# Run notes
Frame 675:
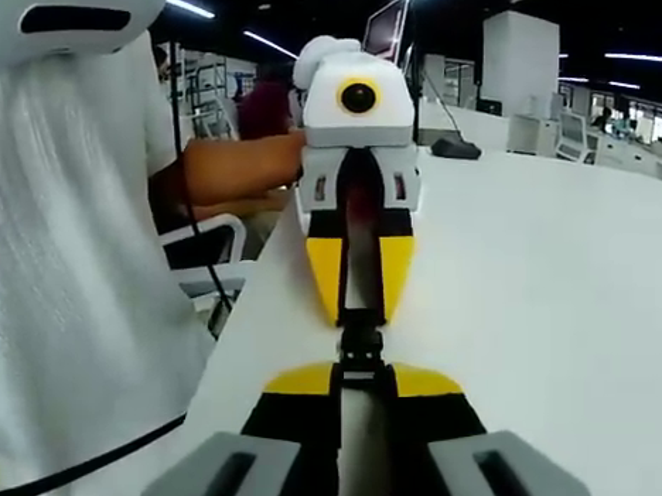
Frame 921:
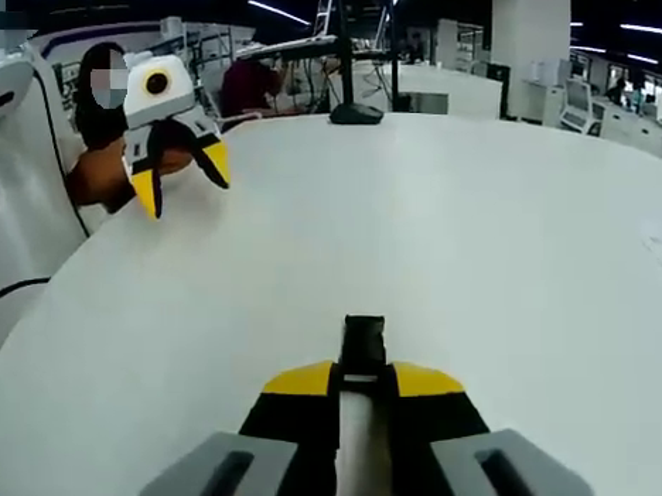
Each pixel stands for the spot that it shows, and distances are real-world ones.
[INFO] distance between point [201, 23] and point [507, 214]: 643 centimetres
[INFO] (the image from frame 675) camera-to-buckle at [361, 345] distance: 14 centimetres
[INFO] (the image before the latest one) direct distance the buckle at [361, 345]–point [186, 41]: 621 centimetres
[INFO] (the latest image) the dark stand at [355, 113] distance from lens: 49 centimetres
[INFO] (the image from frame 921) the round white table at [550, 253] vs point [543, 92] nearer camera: the round white table at [550, 253]
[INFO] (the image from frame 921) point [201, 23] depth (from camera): 416 centimetres
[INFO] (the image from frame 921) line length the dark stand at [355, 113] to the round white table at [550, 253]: 42 centimetres
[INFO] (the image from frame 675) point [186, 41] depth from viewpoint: 410 centimetres
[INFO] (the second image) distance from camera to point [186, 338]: 15 centimetres
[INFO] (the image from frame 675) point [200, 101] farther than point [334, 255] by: 460 centimetres
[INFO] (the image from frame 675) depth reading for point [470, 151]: 50 centimetres
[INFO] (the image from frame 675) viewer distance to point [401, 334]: 15 centimetres
